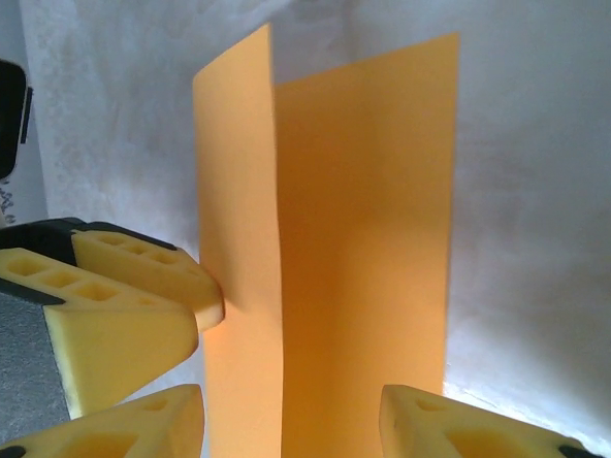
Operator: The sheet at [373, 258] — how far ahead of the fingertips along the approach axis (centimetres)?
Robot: Approximately 5.2 cm.
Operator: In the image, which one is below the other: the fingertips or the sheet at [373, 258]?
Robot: The fingertips.
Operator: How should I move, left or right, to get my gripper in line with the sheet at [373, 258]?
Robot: Right!
